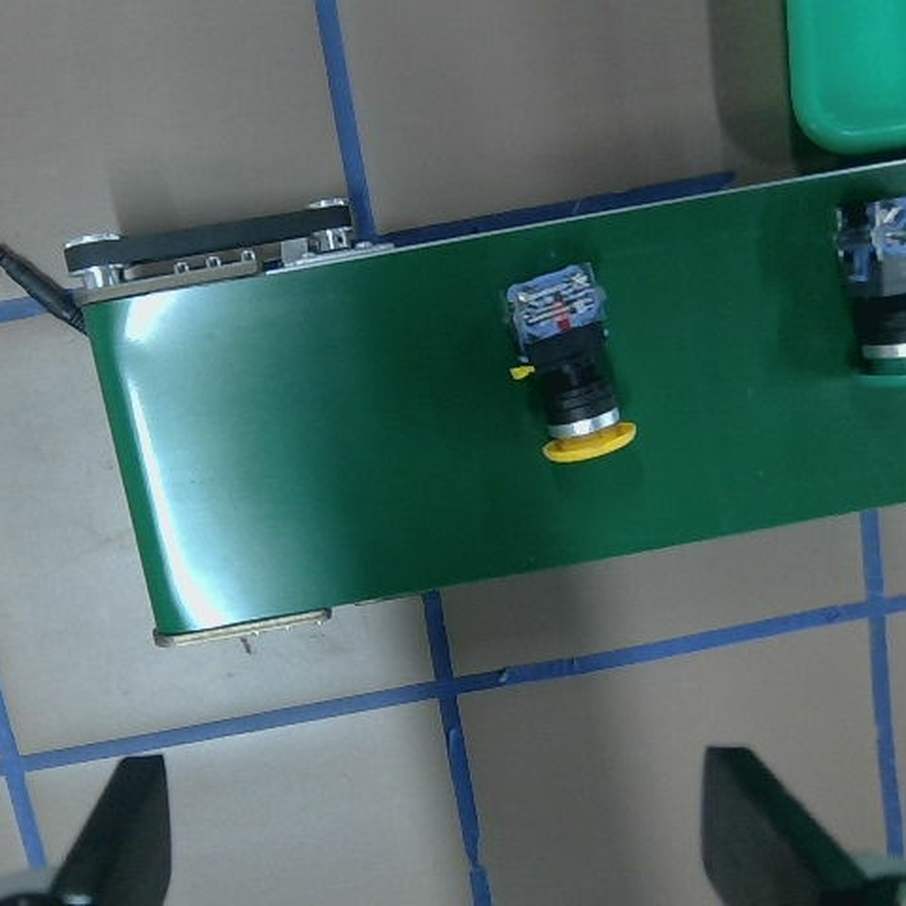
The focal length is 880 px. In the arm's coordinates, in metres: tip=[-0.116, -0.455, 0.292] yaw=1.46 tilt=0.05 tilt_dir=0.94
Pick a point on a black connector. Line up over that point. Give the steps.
Black connector: at (38, 284)
Spot straight below the gripper: (371, 516)
Gap right in the image ~ -0.157 m
Gap up in the image ~ 0.107 m
Image right, in the arm's axes = (cos(yaw), sin(yaw)) = (cos(1.46), sin(1.46)) = (0.111, 0.994)
Image up, in the arm's axes = (-sin(yaw), cos(yaw)) = (-0.994, 0.111)
Move = gap right * image right + gap up * image up = -0.157 * (0.111, 0.994) + 0.107 * (-0.994, 0.111) = (-0.124, -0.144) m
Target = tip + move = (-0.116, -0.455) + (-0.124, -0.144) = (-0.240, -0.599) m
Length of the move = sqrt((-0.124)**2 + (-0.144)**2) = 0.190 m
Lined up before moving (within 0.02 m)? 0.190 >= 0.02, so no
